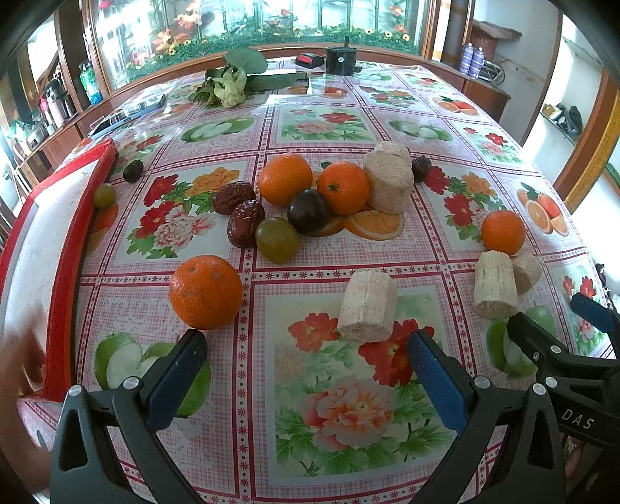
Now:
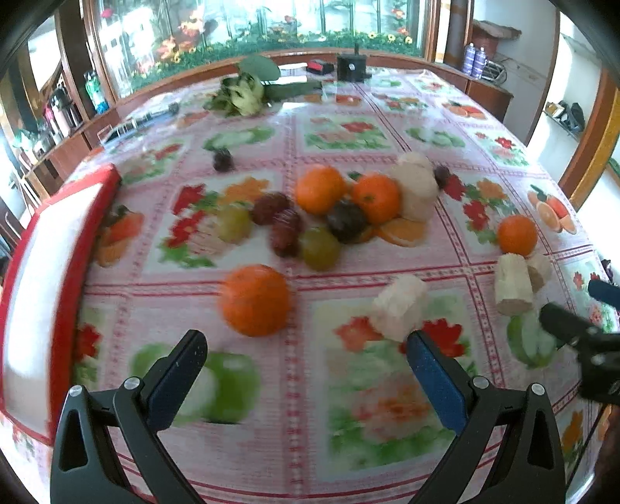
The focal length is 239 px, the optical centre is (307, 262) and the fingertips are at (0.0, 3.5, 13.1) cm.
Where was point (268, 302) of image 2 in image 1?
[217, 294]
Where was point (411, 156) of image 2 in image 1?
[388, 145]
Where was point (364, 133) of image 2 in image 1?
[345, 123]
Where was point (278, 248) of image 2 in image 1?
[235, 239]
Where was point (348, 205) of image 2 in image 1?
[312, 195]
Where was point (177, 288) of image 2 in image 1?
[140, 278]
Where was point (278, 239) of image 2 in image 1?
[234, 229]
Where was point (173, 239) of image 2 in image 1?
[142, 229]
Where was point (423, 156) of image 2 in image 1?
[402, 146]
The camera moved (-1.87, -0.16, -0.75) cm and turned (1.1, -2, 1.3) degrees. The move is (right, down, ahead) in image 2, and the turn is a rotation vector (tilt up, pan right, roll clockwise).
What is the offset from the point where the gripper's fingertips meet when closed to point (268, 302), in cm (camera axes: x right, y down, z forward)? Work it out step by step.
Same point in image 1: (217, 294)
Lens distortion: too large to triangulate
Depth by eye ~ 10.6 cm
Right of the camera = (x - centre x) * depth / focal length = (268 - 307) * 10.6 / 239 = -1.7 cm
Down from the camera = (y - centre y) * depth / focal length = (302 - 262) * 10.6 / 239 = 1.8 cm
From the fingertips = (right, down, depth) - fingertips = (-1.7, 1.8, 10.6) - (0.0, 3.5, 13.1) = (-1.7, -1.7, -2.5) cm
Would the fingertips close on that exact spot? no
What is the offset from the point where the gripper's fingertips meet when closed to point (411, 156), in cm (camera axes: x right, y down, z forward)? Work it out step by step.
Same point in image 1: (388, 145)
Lens distortion: too large to triangulate
Depth by eye ~ 16.7 cm
Right of the camera ~ 8.4 cm
Down from the camera ~ -8.6 cm
From the fingertips = (right, down, depth) - fingertips = (8.4, -8.6, 16.7) - (0.0, 3.5, 13.1) = (8.4, -12.1, 3.6) cm
Would the fingertips close on that exact spot? no
